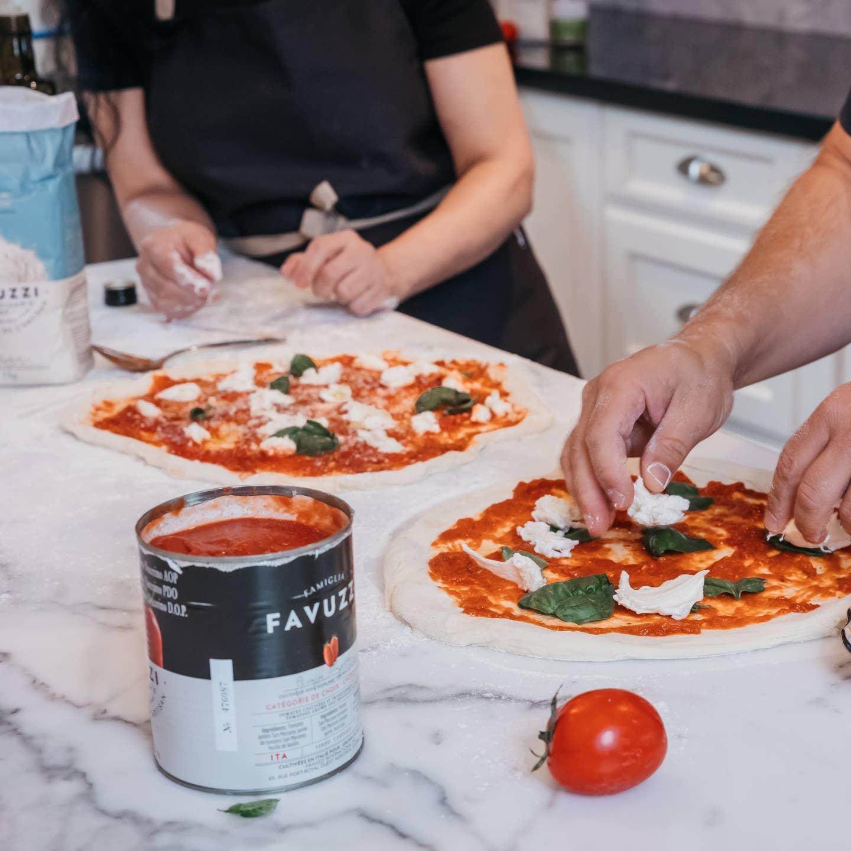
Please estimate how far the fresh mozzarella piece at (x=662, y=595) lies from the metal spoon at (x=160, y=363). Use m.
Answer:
About 0.565 m.
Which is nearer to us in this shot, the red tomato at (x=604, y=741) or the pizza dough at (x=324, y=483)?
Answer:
The red tomato, by the look of it.
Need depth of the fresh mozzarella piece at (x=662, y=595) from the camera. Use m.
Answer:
Depth: 0.984 m.
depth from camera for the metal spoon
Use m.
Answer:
I'd say 1.418 m.
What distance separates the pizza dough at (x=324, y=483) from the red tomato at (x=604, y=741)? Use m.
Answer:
Roughly 0.383 m in a straight line.
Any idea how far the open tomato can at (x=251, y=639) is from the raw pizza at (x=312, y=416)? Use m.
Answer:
Straight line: 0.478 m.
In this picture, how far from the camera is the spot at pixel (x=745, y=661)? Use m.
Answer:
That's 0.946 m.
